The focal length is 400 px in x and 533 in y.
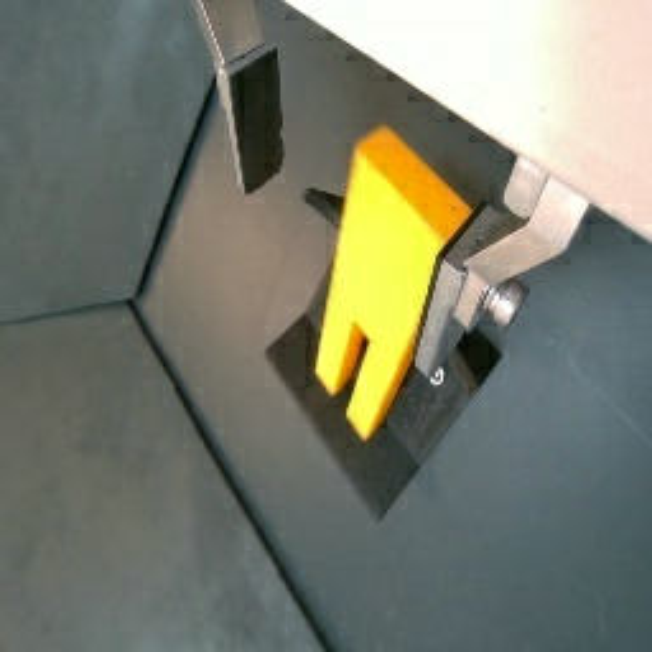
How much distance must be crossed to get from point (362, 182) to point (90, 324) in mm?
370

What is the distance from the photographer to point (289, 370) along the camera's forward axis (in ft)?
0.952

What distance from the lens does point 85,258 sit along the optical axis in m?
0.402

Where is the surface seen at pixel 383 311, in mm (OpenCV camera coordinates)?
(32, -5, 197)

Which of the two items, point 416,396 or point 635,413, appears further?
point 416,396

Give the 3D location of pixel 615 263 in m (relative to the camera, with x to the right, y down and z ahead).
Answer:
(0.159, -0.025, 0.211)

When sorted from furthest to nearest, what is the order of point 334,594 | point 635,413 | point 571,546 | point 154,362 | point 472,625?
point 154,362
point 334,594
point 472,625
point 571,546
point 635,413

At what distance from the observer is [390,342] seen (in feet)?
0.661

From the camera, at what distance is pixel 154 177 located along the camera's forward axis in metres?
0.372

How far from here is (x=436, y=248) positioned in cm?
15.2

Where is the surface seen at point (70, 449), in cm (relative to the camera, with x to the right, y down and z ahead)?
(-23.8, 8.9, 37.7)

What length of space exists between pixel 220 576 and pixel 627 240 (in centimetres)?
34.2

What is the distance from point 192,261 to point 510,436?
293mm

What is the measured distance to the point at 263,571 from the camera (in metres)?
0.341

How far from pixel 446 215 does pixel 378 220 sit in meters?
0.030

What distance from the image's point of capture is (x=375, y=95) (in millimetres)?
274

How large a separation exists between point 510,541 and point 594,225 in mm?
150

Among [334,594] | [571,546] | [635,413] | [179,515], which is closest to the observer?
[635,413]

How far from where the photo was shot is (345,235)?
0.642 feet

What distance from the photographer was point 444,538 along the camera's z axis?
0.892 feet

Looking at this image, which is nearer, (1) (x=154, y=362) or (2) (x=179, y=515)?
(2) (x=179, y=515)

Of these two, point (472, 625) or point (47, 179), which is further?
point (47, 179)

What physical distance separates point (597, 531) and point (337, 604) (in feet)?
0.633
